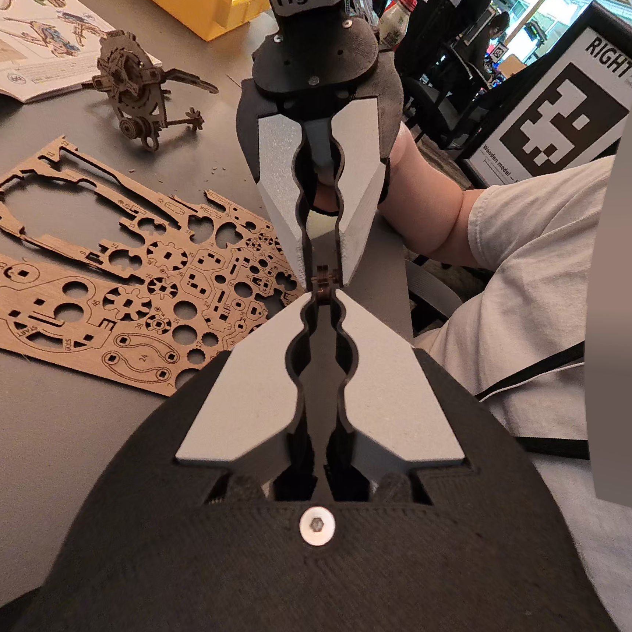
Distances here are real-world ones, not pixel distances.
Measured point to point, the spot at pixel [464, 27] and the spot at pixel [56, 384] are 2273 mm apart.
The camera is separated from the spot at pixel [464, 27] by 1544 mm.
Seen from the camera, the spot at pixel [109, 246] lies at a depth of 177 mm.
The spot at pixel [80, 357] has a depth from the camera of 144 mm.
